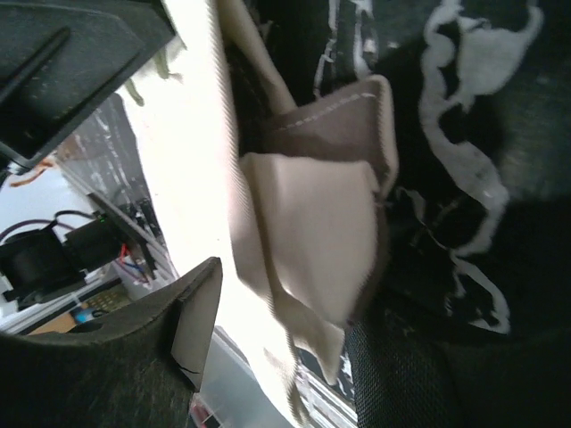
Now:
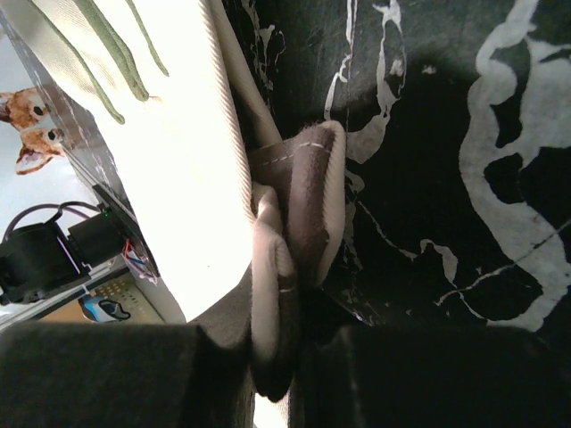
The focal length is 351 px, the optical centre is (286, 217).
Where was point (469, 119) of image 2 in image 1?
[424, 80]
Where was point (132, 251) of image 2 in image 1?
[128, 255]
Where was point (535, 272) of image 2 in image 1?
[480, 198]
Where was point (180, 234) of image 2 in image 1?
[184, 219]
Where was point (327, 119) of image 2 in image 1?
[317, 94]
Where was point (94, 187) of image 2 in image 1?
[88, 196]
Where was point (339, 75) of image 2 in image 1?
[325, 57]
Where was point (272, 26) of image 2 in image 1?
[270, 21]
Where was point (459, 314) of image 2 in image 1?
[429, 249]
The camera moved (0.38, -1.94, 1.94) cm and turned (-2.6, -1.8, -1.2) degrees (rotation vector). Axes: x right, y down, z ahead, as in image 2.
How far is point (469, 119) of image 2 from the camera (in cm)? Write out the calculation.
Match in image 1: (424, 80)
Lens distortion: small
Without the rotation = (424, 80) rotated by (2.6, 1.8, 1.2) degrees = (443, 62)
Shift in y = 62 − 119 = -57 px
Pixels from centre = 62 − 217 = -155 px
Depth = (focal length × move down − pixels from centre × move ahead) ÷ shift = (351 × (-1.94) − (-155) × 1.94) ÷ (-57) = (-680.94 − (-300.7)) ÷ (-57) = -380.24 ÷ (-57) = 6.7 cm
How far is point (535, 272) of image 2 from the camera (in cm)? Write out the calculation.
Match in image 1: (480, 198)
Lens distortion: small
Without the rotation = (480, 198) rotated by (2.6, 1.8, 1.2) degrees = (496, 186)
Shift in y = 186 − 272 = -86 px
Pixels from centre = 186 − 217 = -31 px
Depth = (focal length × move down − pixels from centre × move ahead) ÷ shift = (351 × (-1.94) − (-31) × 1.94) ÷ (-86) = (-680.94 − (-60.14)) ÷ (-86) = -620.8 ÷ (-86) = 7.2 cm
